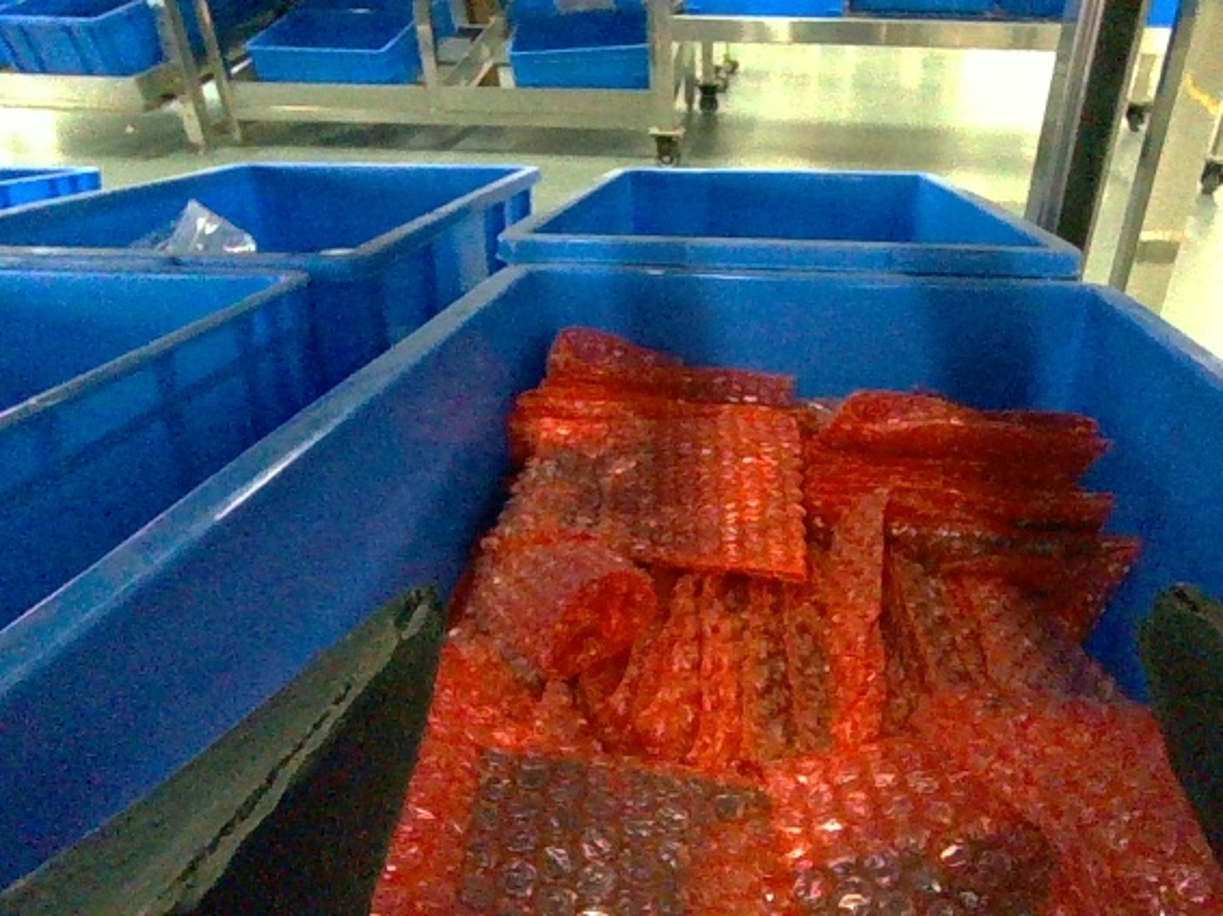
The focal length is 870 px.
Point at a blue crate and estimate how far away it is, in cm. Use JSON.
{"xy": [675, 219], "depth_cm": 93.9}
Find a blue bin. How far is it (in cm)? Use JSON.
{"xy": [1049, 342], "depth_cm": 50.4}
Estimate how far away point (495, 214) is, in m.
0.809
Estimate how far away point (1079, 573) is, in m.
0.401
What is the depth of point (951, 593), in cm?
38.5
